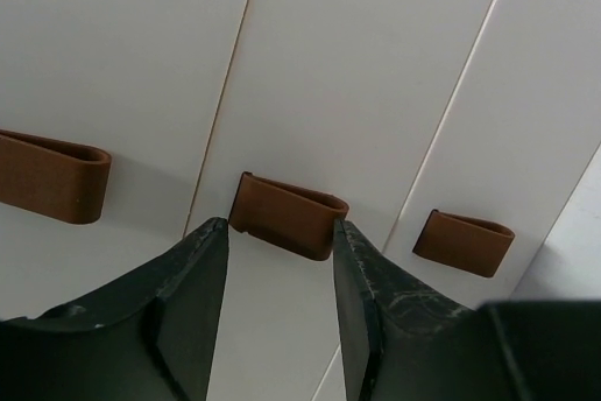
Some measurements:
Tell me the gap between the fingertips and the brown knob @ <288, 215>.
0.005 m
